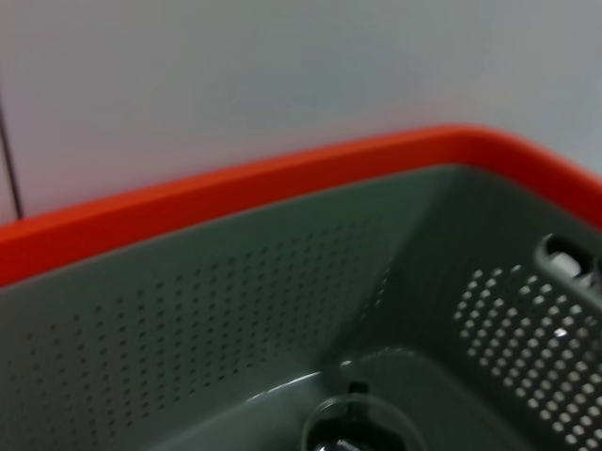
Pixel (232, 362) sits 14.2in from the camera.
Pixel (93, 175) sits 9.5in from the camera.
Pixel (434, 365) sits 17.4in from the camera.
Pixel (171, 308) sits 11.6in from the camera.
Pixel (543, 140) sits 17.4in from the camera.
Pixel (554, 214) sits 13.1in from the camera.
